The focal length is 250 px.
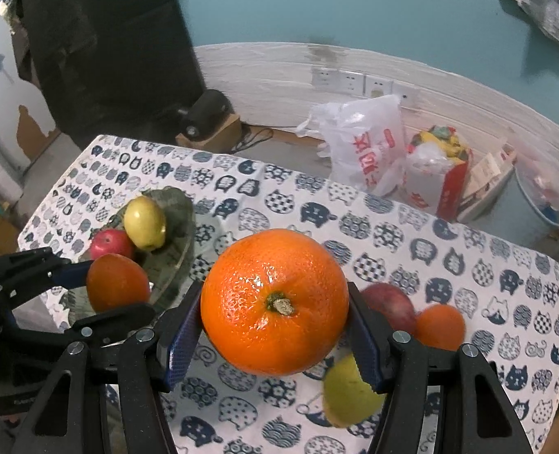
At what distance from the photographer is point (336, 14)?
50.0 centimetres

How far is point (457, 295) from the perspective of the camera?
25.0 cm

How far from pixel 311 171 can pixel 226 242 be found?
642mm

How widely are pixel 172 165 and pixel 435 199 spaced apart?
0.62m

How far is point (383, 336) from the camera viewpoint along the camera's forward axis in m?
0.07

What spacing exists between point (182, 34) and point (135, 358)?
1.05 meters

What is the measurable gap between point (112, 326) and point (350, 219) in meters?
0.29

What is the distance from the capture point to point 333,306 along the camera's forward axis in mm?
86

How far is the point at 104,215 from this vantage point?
419mm

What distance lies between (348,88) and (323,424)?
2.696ft

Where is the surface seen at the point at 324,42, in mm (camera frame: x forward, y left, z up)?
(592, -136, 543)

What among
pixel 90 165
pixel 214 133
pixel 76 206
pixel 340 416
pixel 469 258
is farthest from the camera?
pixel 214 133

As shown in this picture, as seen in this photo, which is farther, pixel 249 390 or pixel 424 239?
pixel 424 239

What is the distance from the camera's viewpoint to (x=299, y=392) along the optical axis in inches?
8.99

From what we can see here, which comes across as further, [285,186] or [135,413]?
[285,186]

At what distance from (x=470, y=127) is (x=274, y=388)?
0.81m

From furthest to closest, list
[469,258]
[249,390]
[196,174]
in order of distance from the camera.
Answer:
1. [196,174]
2. [469,258]
3. [249,390]

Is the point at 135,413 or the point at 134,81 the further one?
the point at 134,81

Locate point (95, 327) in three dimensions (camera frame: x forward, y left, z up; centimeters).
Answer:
(10.4, 10.1, -5.7)

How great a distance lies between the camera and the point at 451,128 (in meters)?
0.55

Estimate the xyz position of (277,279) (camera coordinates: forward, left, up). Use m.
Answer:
(0.083, 0.001, -0.017)

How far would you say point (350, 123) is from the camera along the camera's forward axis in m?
0.63

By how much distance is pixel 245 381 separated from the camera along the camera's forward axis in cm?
23.6
